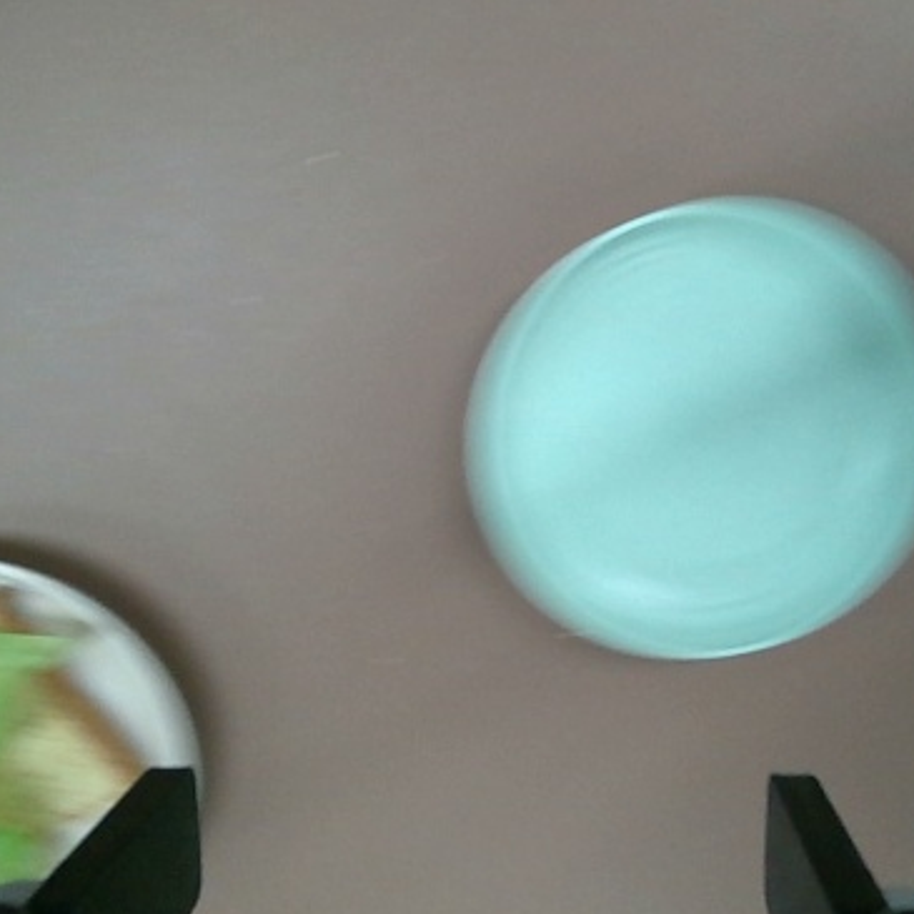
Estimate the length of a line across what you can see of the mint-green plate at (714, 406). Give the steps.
Real span ≈ 20.1 cm
Edges: (711, 201), (711, 657)
Span in the image = 657 - 201 = 456 px
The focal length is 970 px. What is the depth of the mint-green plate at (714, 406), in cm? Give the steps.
Depth = focal length * real span / span in the image = 970 * 20.1 / 456 = 42.8 cm
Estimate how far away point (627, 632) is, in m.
0.439
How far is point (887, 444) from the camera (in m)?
0.432
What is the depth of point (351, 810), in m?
0.477
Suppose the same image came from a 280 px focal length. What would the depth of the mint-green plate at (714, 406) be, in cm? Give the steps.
Depth = focal length * real span / span in the image = 280 * 20.1 / 456 = 12.3 cm
